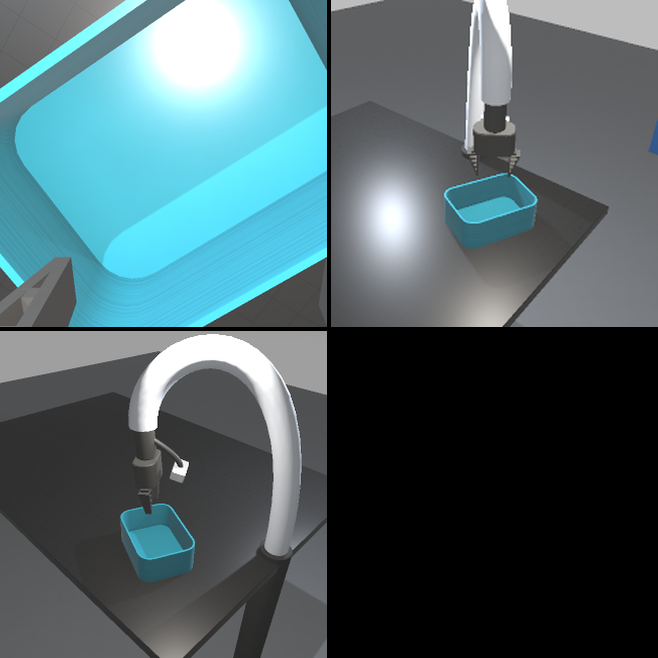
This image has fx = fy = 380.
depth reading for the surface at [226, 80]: 24 cm
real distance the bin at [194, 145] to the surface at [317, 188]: 9 cm
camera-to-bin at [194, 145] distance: 26 cm
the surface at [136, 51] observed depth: 24 cm
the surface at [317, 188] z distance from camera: 24 cm
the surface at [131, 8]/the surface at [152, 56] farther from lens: the surface at [152, 56]
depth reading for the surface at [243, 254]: 23 cm
